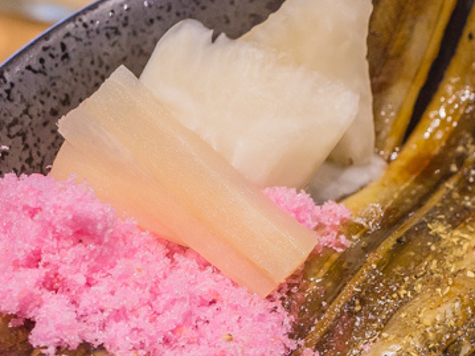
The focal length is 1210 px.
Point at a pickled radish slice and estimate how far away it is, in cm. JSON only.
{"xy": [177, 184], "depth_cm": 22.4}
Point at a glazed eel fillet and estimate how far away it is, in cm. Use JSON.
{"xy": [418, 314], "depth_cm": 22.5}
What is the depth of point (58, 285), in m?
0.215
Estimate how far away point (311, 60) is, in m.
0.246
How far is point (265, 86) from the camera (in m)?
0.239
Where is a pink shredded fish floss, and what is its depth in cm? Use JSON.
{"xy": [139, 294], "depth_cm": 21.6}
